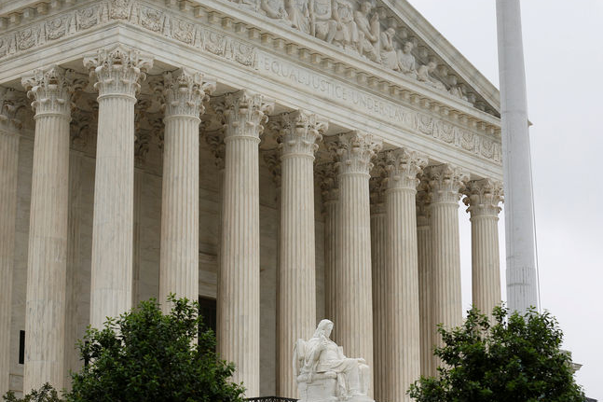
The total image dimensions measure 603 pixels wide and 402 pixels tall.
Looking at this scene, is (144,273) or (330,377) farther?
(144,273)

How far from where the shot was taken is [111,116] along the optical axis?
131 feet

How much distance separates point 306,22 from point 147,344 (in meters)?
23.0

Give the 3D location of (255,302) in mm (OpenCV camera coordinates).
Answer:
(-1563, 3475, 43166)

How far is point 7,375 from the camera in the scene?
42.4 meters

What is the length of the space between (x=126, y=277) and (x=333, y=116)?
12.4 m

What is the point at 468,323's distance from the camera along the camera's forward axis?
26726 mm

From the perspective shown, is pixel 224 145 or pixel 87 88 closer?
pixel 87 88

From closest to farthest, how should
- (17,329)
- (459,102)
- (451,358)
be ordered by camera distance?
1. (451,358)
2. (17,329)
3. (459,102)

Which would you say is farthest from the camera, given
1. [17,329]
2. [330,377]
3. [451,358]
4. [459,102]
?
[459,102]

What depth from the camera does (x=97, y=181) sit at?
39754 millimetres

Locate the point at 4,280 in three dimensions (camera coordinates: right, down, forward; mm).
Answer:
(-10010, 2667, 42396)

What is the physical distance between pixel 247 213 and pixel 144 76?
6.26 m

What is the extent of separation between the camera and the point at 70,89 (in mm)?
42012

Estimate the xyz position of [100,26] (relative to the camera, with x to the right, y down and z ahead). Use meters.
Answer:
(-6.48, -5.61, 40.47)

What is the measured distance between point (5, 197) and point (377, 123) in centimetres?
1520

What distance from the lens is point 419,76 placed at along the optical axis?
52507 millimetres

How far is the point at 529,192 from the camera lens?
1038 inches

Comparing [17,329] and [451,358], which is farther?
[17,329]

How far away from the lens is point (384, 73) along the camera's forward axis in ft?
163

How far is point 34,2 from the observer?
41526mm

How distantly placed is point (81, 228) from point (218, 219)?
24.2 ft

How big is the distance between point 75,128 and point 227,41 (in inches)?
295
